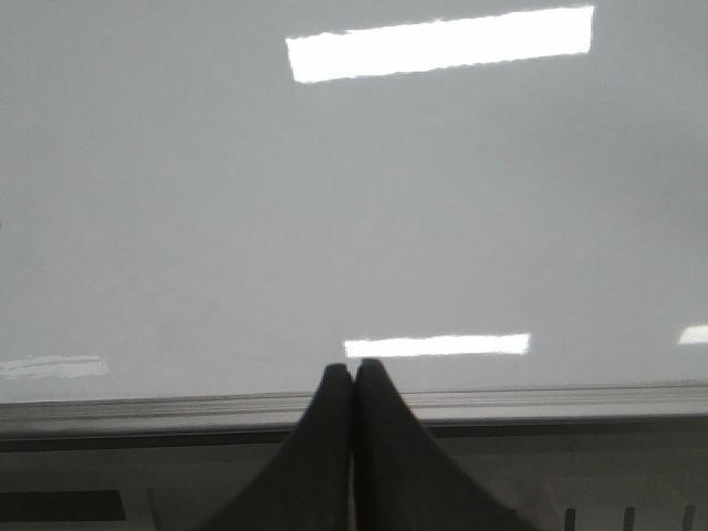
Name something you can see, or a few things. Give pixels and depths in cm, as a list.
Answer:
- whiteboard (333, 199): 33.8 cm

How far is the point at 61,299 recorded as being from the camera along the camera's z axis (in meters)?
0.347

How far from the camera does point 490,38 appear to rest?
1.086 feet

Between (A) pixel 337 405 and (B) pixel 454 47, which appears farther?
(B) pixel 454 47

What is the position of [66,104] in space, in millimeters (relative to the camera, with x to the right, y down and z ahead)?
(-195, -100, 366)

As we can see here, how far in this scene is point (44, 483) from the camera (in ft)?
1.246

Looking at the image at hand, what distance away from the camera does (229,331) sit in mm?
332

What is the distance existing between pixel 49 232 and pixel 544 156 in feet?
1.040

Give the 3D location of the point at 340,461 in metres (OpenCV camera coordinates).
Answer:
(-0.003, 0.029, 0.077)

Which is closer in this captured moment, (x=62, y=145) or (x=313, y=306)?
(x=313, y=306)

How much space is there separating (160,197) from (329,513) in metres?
0.318

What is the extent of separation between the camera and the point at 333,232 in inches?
13.19

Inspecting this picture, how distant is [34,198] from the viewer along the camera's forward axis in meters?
0.361

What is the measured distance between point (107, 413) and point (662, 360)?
0.324 meters

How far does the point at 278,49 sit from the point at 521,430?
27.7 centimetres

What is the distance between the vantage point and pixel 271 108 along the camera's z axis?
1.141 ft

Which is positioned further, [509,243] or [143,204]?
[143,204]

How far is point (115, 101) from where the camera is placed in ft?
1.187
